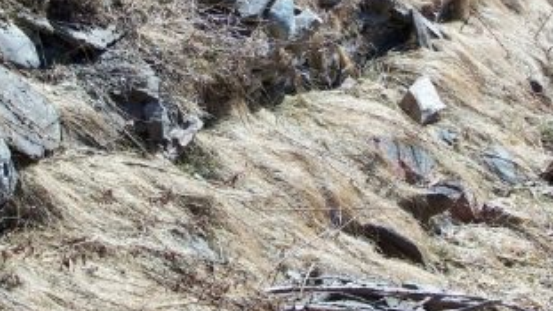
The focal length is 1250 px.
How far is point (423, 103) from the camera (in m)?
8.070
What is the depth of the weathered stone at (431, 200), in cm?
720.7
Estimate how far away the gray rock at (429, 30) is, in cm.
889.8
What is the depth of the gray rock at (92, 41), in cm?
646.9
